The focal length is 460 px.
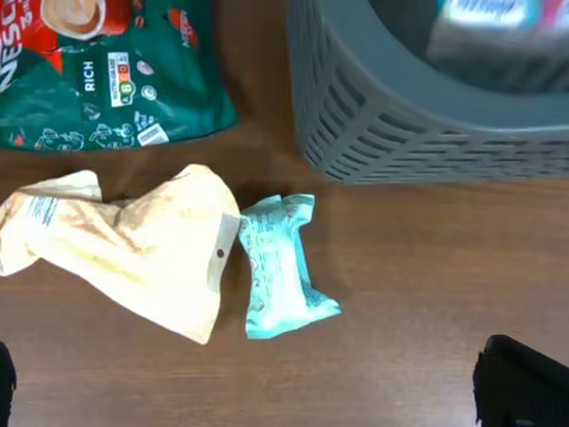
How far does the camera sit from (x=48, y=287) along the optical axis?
38.9 cm

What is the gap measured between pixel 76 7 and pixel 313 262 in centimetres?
30.0

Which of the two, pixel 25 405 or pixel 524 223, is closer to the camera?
pixel 25 405

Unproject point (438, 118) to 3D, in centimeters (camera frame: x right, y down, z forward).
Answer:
(5.1, -3.2, 15.2)

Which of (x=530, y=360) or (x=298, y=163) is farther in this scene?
(x=298, y=163)

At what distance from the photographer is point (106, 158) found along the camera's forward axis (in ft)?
1.367

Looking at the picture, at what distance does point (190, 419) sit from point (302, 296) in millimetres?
144

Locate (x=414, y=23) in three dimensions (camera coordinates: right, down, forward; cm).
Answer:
(13.1, -19.3, 46.0)

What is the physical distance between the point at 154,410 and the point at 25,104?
275mm

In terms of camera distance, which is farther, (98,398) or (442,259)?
(442,259)

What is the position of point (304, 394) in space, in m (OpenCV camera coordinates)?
(0.017, 0.160, 0.407)

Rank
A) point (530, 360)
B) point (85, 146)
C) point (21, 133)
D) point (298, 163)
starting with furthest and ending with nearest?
1. point (298, 163)
2. point (85, 146)
3. point (21, 133)
4. point (530, 360)

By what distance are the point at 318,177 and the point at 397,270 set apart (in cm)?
11.7

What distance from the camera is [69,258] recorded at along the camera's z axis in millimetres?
375

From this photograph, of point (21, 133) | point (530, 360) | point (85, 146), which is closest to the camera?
point (530, 360)

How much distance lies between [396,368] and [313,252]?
0.425 ft

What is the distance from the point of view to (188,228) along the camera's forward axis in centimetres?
38.2

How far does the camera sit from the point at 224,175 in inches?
16.98

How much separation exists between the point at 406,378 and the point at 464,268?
12.0cm

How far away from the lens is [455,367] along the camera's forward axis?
433mm

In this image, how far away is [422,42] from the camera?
459 millimetres

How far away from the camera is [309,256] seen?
16.93 inches

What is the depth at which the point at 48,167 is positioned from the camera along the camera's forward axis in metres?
0.407
